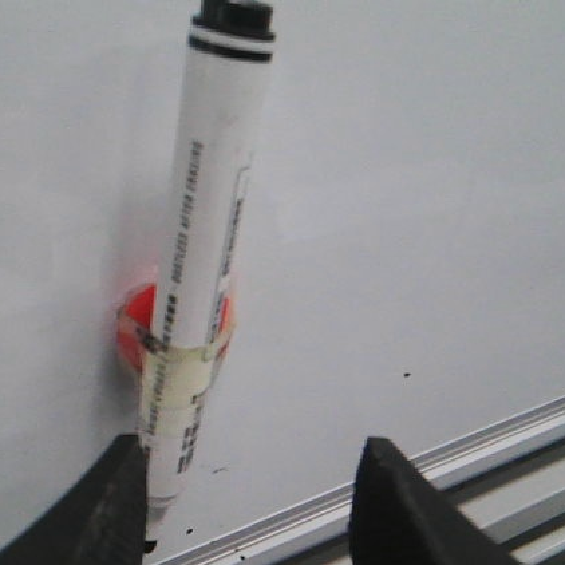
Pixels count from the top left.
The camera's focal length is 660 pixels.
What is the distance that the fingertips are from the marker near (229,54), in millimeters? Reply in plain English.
roughly 74 millimetres

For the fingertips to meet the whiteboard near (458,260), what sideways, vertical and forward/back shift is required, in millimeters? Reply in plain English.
Roughly 65 millimetres right, 11 millimetres up and 95 millimetres forward.

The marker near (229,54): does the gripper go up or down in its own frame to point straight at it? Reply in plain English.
In the end effector's frame, the vertical direction toward the marker near (229,54) is up.

